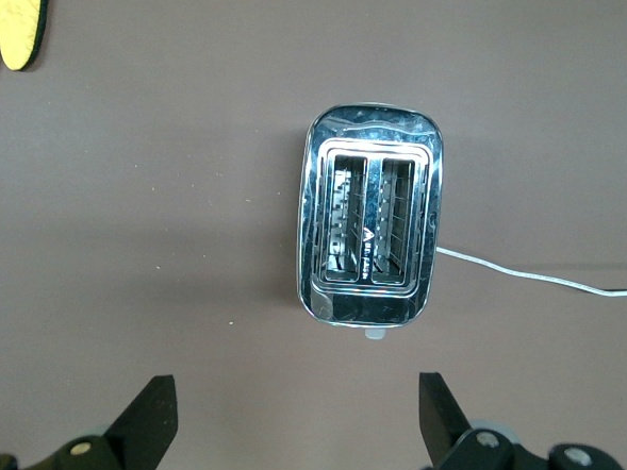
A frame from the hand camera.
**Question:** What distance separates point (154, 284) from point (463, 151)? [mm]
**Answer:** 516

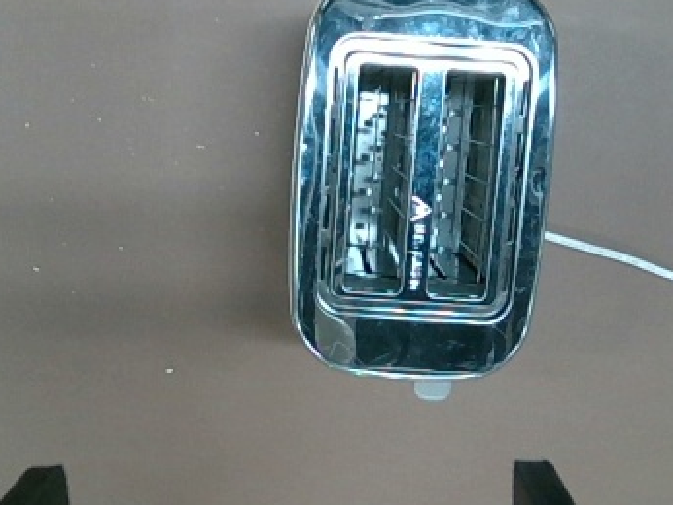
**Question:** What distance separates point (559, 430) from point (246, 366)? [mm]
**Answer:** 280

